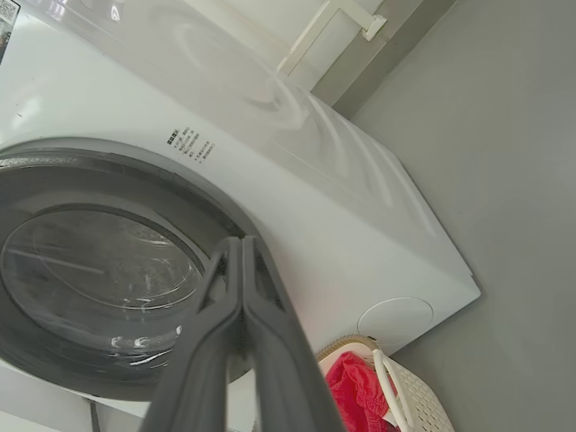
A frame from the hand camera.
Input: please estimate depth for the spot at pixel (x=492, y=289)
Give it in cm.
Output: About 60.2 cm from the camera.
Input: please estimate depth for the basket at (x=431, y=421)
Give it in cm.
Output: About 47.6 cm from the camera.
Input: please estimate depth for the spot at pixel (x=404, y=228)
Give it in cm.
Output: About 53.8 cm from the camera.
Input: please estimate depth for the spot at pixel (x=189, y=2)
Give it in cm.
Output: About 110.5 cm from the camera.
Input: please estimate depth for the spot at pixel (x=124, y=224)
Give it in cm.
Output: About 49.1 cm from the camera.
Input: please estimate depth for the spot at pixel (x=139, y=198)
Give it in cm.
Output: About 40.7 cm from the camera.
